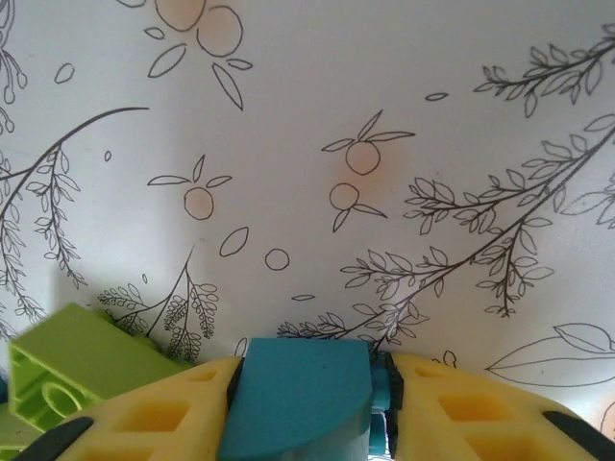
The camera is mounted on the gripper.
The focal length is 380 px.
<question>Work out how far the blue lego seen at 298,394 is from the camera's viewpoint. No need to be exact. Tell me briefly.</question>
<answer>Estimated at 8 centimeters.</answer>
<question>Work out how far pixel 430,216 is from the camera's viewpoint. No need to be exact. Tell me briefly.</question>
<answer>Estimated at 7 centimeters.</answer>
<question>Work out how far pixel 366,354 is from the camera's viewpoint. No need to be exact. Tell me briefly.</question>
<answer>Estimated at 9 centimeters.</answer>
<question>Work out how far pixel 61,414 is from the camera's viewpoint. No need to be exact. Tell me briefly.</question>
<answer>Estimated at 10 centimeters.</answer>
<question>Work out how far pixel 270,330 is from the camera's viewpoint. No need to be exact. Tell me briefly.</question>
<answer>Estimated at 10 centimeters.</answer>
<question>Work out how far pixel 139,186 is from the camera's viewpoint. No need to be exact. Tell me briefly.</question>
<answer>Estimated at 9 centimeters.</answer>
